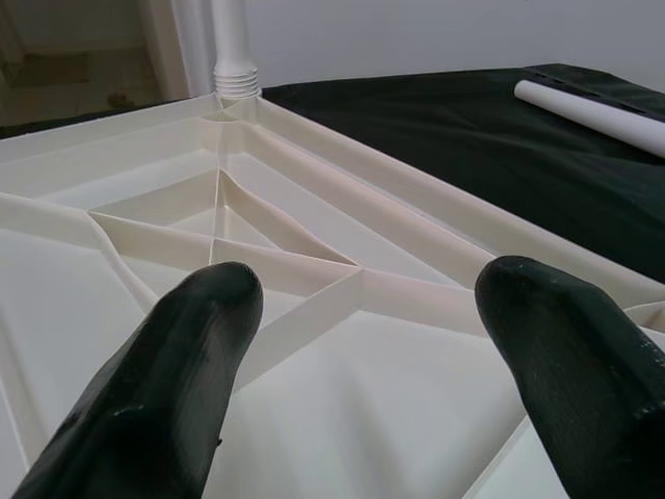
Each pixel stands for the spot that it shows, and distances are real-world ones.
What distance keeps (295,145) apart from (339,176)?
0.213 ft

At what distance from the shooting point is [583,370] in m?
0.066

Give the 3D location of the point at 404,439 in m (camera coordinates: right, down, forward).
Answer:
(0.026, 0.070, 0.154)

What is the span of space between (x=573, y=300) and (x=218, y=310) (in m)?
0.061

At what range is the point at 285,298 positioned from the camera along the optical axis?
0.663ft

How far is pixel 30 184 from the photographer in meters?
0.260

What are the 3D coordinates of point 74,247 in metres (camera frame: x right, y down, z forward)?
(-0.137, 0.000, 0.223)

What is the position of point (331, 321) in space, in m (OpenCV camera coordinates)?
(-0.001, 0.034, 0.193)

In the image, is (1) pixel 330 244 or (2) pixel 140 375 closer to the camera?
(2) pixel 140 375

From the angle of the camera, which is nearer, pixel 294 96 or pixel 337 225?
pixel 337 225

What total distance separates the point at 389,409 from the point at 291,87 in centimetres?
36.3

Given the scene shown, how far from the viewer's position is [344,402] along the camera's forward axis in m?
0.165

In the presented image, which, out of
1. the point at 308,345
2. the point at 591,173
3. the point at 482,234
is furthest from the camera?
the point at 591,173

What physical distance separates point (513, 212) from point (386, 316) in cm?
13.4

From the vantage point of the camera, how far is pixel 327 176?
0.927 ft

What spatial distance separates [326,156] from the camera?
12.24 inches

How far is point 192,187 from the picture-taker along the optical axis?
0.882 ft

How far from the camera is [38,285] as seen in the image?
20.2 centimetres

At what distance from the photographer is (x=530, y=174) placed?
0.332 m

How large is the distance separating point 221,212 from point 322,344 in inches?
4.72

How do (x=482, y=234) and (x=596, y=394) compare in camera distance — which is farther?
(x=482, y=234)

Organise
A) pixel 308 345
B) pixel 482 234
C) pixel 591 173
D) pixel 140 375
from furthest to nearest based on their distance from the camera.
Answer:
1. pixel 591 173
2. pixel 482 234
3. pixel 308 345
4. pixel 140 375

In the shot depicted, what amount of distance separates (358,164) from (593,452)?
0.820 ft
